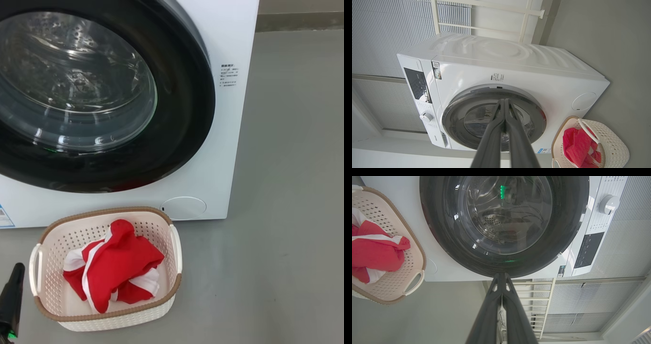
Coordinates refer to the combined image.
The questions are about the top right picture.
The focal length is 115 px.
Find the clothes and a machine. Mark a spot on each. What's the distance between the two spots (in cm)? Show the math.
Clothes: at (576, 147), depth ≈ 43.2 cm
Machine: at (515, 70), depth ≈ 42.4 cm
Gap across the image ≈ 37.7 cm
Depth gap = 43.2 - 42.4 = 0.8 cm
Distance = √(gap across the image² + depth gap²) = √(37.7² + 0.8²) = 37.7 cm
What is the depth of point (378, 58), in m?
1.288
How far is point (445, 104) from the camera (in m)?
0.511
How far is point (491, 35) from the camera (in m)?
1.210
